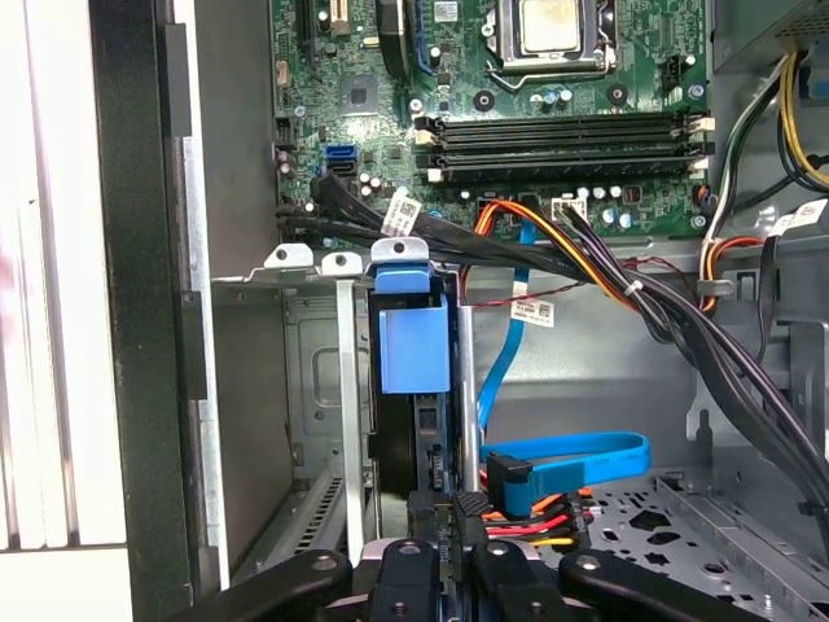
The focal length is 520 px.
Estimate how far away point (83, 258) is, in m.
0.324
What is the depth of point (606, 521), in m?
0.270
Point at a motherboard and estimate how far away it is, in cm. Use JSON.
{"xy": [545, 104], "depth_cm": 29.0}
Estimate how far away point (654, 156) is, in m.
0.279
